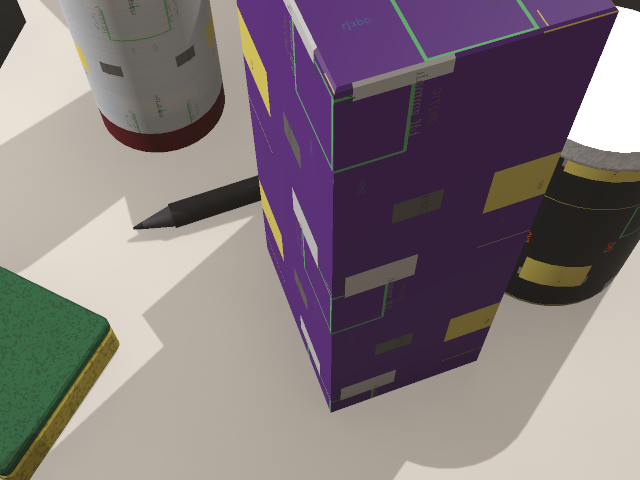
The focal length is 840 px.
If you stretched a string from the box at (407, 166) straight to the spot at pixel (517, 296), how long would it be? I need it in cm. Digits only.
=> 17.5
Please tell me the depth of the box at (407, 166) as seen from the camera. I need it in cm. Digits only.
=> 20.3
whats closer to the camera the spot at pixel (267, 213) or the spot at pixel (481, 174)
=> spot at pixel (481, 174)
